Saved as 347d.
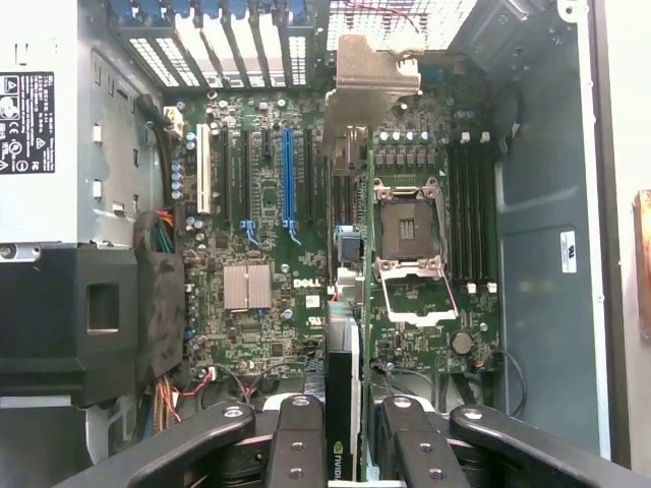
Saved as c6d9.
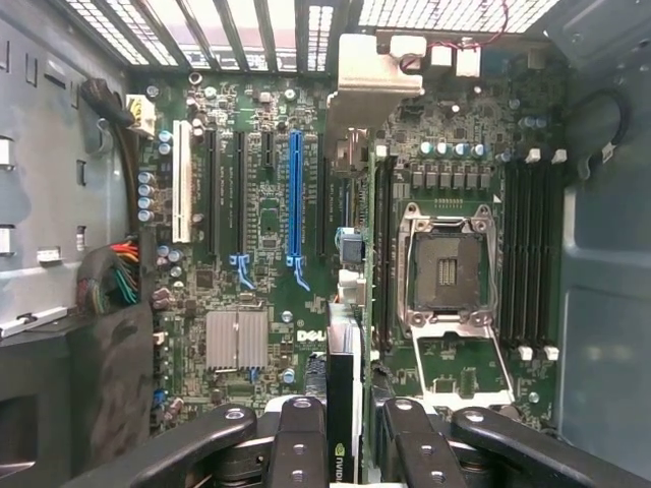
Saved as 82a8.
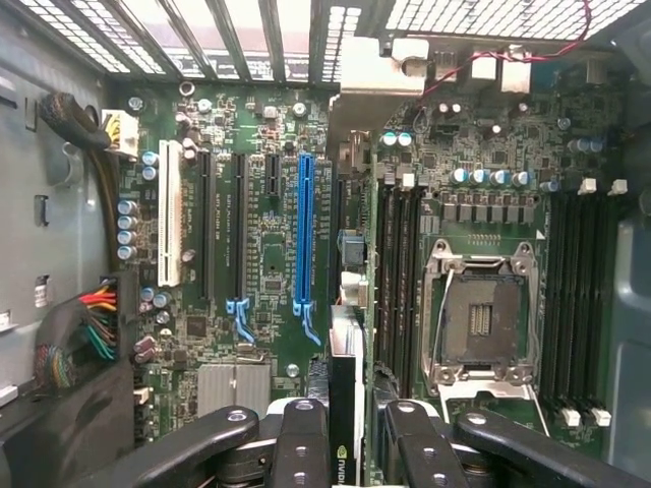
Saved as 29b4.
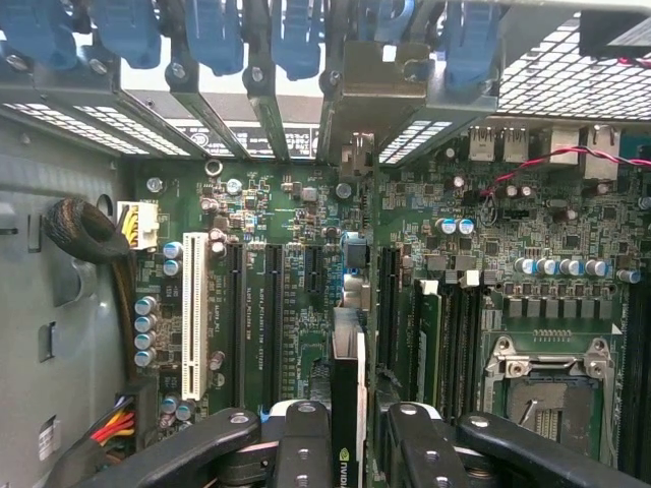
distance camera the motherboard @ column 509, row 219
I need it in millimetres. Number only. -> 216
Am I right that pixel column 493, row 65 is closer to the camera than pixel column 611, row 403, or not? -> Yes
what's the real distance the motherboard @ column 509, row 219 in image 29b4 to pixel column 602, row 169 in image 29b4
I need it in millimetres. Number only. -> 48
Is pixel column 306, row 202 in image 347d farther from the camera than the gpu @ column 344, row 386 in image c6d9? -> Yes
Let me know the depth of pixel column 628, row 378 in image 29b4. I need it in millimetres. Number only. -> 227
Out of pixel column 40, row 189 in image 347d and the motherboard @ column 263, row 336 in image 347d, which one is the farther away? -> motherboard @ column 263, row 336 in image 347d
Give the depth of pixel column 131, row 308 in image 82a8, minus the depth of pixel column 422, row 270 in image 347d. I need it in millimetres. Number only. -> -151
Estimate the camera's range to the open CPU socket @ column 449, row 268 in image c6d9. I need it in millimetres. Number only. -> 305
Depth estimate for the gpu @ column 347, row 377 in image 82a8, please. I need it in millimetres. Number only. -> 122
